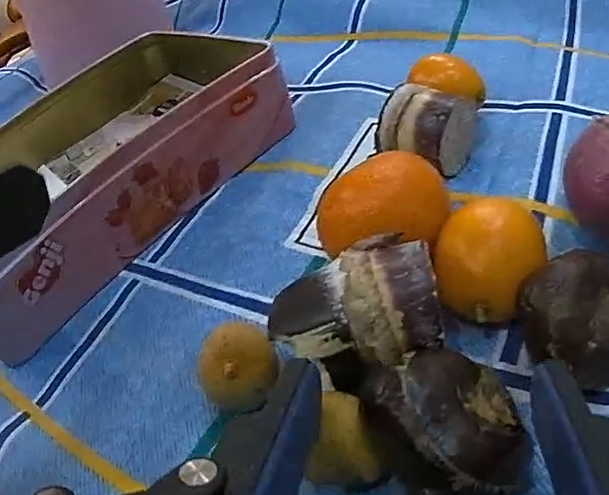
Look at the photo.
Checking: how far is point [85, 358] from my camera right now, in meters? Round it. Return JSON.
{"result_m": 0.19}
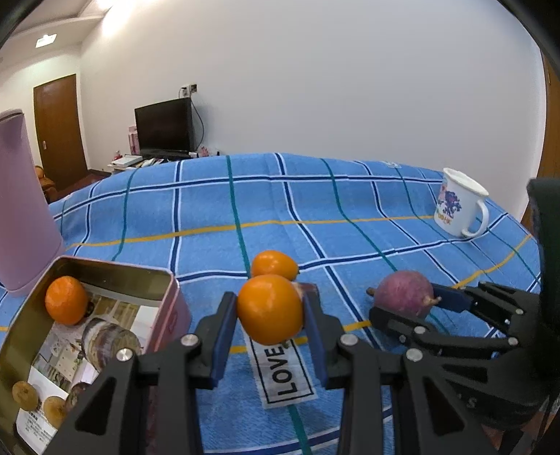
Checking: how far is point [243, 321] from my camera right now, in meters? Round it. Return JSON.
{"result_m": 0.11}
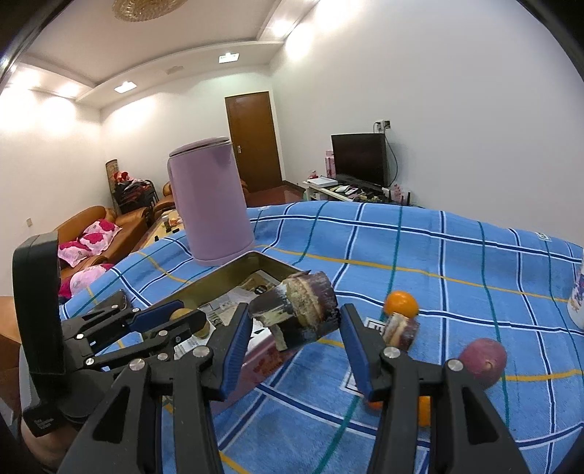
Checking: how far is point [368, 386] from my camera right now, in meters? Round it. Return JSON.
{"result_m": 0.06}
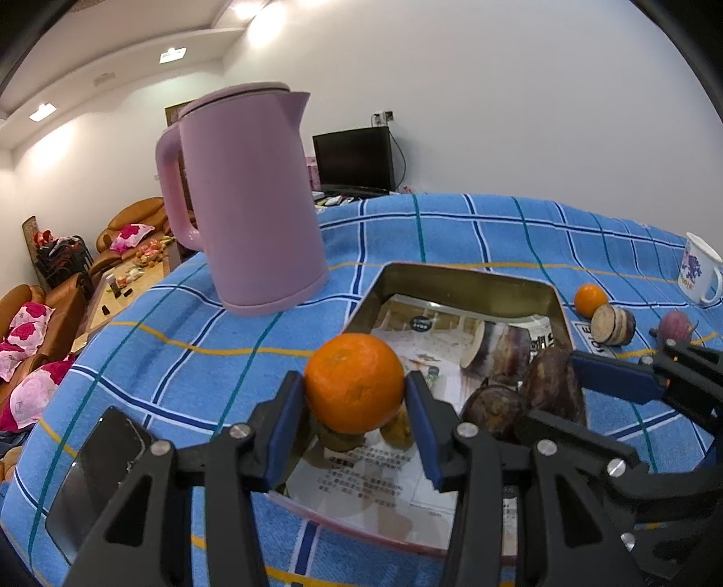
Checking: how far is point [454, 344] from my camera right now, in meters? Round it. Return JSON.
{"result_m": 0.21}
